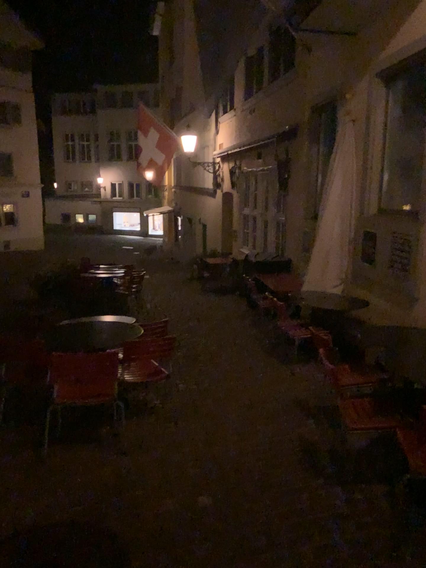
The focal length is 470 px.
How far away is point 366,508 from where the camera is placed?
2.61 m

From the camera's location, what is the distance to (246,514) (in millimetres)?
2605

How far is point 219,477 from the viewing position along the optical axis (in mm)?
3004

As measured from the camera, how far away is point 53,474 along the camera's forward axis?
299 centimetres

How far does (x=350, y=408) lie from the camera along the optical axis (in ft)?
9.66

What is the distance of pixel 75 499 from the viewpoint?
273 centimetres

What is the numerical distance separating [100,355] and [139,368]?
1.59 ft

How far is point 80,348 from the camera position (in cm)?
347

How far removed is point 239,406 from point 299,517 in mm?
1639

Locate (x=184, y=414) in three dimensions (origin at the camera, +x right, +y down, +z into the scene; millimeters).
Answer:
(-237, 1165, 4008)

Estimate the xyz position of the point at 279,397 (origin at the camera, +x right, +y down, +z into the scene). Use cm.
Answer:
(62, 110, 435)

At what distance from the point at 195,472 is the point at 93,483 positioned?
0.64 metres

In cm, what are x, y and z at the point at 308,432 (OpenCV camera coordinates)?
(73, 118, 359)

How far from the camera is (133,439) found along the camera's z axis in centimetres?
353

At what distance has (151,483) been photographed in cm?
291
